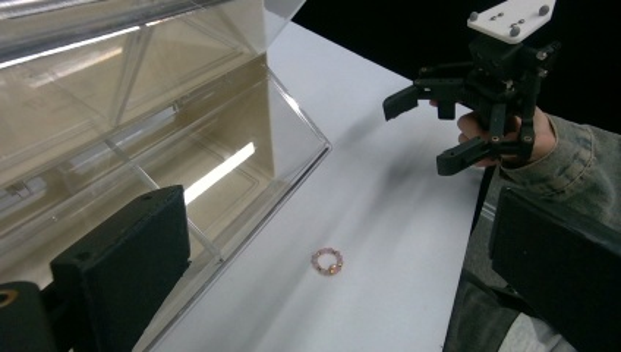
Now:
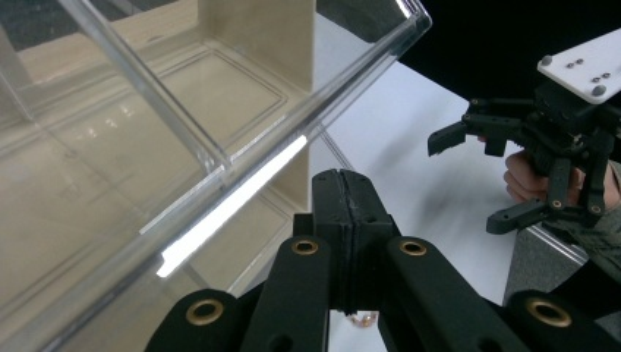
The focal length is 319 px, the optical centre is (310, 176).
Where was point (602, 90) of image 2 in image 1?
[517, 30]
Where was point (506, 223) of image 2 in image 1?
[453, 160]
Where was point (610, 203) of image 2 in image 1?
[547, 145]
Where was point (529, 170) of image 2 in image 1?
[477, 127]
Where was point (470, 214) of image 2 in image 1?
[432, 181]
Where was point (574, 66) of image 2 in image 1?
[496, 18]
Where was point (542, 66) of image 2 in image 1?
[471, 22]
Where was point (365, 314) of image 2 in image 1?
[331, 263]
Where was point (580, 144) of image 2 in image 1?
[512, 89]
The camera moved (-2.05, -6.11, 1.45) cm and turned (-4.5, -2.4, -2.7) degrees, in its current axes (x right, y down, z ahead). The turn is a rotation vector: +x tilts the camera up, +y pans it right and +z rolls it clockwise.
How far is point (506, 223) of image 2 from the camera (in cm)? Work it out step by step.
In image 1: (453, 160)
Lens distortion: small
Corrected for the turn = (453, 160) rotated by (4.5, 2.4, 2.7) degrees = (472, 141)
Disparity in y = 141 - 223 = -82 px
Pixels from centre = 141 - 176 = -35 px
Depth = (focal length * move down - pixels from centre * move ahead) / disparity = (319 * (-6.11) - (-35) * 1.45) / (-82) = (-1949.09 - (-50.75)) / (-82) = -1898.34 / (-82) = 23.2 cm
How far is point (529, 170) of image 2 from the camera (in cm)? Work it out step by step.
In image 1: (477, 127)
Lens distortion: small
Corrected for the turn = (477, 127) rotated by (4.5, 2.4, 2.7) degrees = (500, 108)
Disparity in y = 108 - 170 = -62 px
Pixels from centre = 108 - 176 = -68 px
Depth = (focal length * move down - pixels from centre * move ahead) / disparity = (319 * (-6.11) - (-68) * 1.45) / (-62) = (-1949.09 - (-98.6)) / (-62) = -1850.49 / (-62) = 29.8 cm
